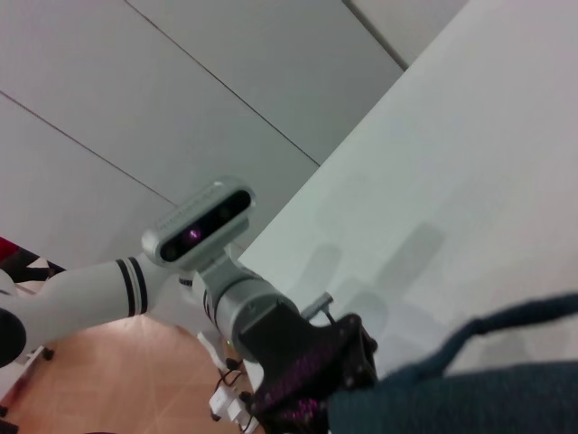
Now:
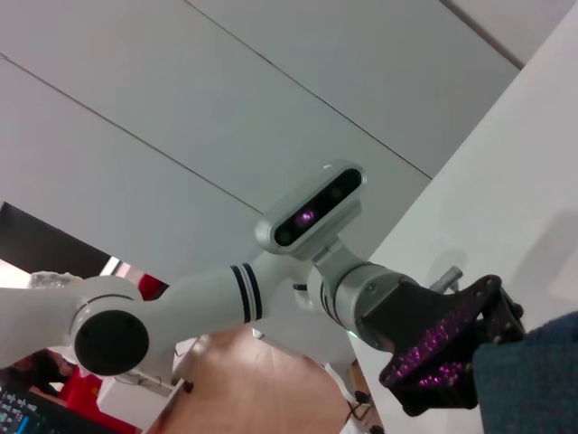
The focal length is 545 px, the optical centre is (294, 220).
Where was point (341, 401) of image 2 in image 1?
[212, 369]
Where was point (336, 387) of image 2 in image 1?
[207, 355]
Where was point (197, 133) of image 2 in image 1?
[72, 95]
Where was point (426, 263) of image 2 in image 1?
[303, 257]
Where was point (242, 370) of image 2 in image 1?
[109, 337]
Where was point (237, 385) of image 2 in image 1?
[103, 352]
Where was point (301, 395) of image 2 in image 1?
[171, 363]
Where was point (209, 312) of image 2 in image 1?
[92, 307]
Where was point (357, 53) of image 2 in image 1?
[247, 31]
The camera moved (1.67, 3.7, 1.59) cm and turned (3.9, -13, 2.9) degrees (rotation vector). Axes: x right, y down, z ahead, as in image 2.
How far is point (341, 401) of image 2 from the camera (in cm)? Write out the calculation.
In image 1: (212, 369)
Lens distortion: small
Without the rotation = (212, 369) rotated by (-3.9, 13, -2.9) degrees = (345, 410)
Disparity in y = 410 − 401 = 9 px, too small to triangulate
Depth by eye ≈ 207.6 cm
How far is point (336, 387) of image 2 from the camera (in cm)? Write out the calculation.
In image 1: (207, 355)
Lens distortion: small
Without the rotation = (207, 355) rotated by (-3.9, 13, -2.9) degrees = (339, 395)
Disparity in y = 395 − 387 = 8 px, too small to triangulate
Depth by eye ≈ 216.3 cm
